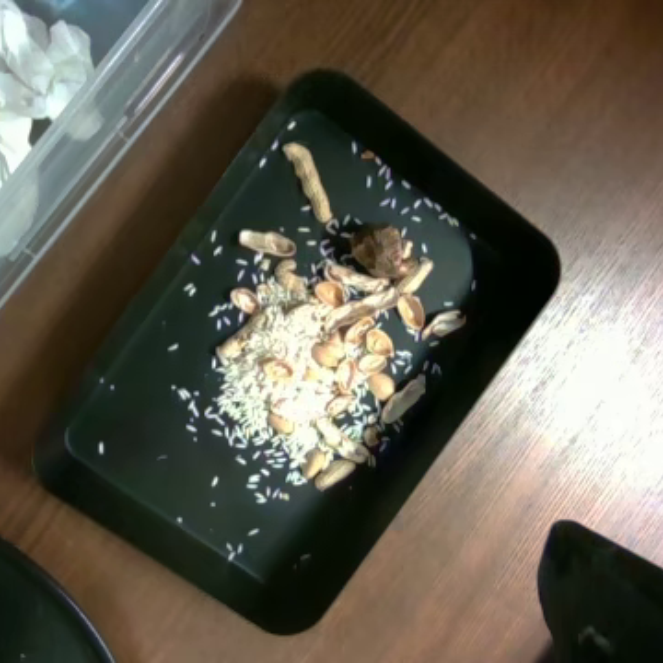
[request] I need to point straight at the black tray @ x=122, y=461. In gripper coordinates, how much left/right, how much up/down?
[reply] 3.1 inches left; 5.8 inches down
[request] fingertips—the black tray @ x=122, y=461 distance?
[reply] 10.9 inches
